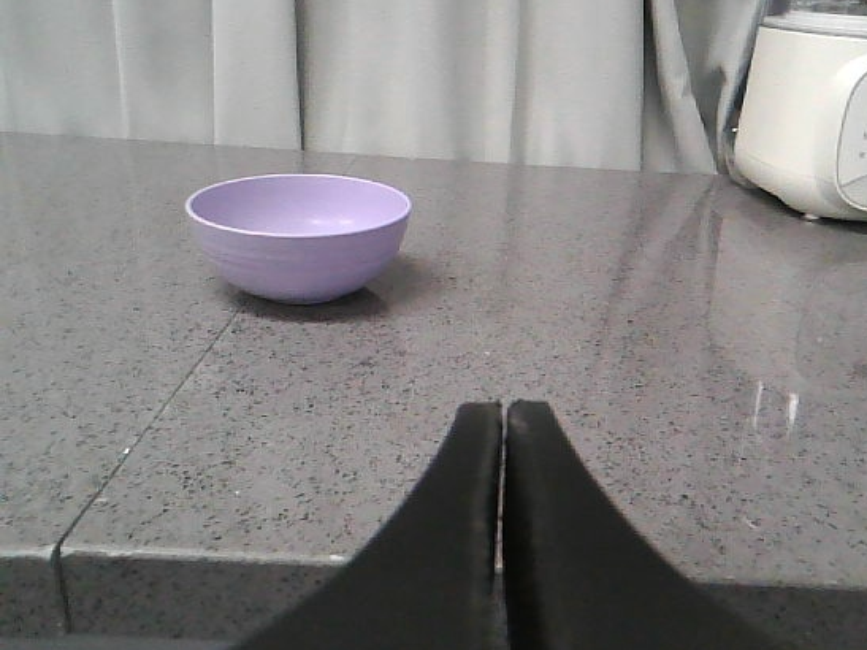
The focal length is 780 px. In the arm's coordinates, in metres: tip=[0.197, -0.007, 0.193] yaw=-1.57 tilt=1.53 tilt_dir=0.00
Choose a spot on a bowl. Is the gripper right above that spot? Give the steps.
Bowl: pixel (298, 237)
Spot straight below the gripper: below the picture
Offset right in the picture ≈ -0.105 m
Offset up in the picture ≈ 0.302 m
Picture right, in the arm's axes = (cos(yaw), sin(yaw)) = (cos(-1.57), sin(-1.57)) = (0.001, -1.000)
Picture up, in the arm's axes = (-sin(yaw), cos(yaw)) = (1.000, 0.001)
Move = offset right × picture right + offset up × picture up = -0.105 × (0.001, -1.000) + 0.302 × (1.000, 0.001) = (0.302, 0.105) m
New position = tip + move = (0.197, -0.007) + (0.302, 0.105) = (0.499, 0.098) m
Length of the move = √(0.302² + 0.105²) = 0.320 m
Lined up (within 0.02 m)? 0.320 ≥ 0.02, so no
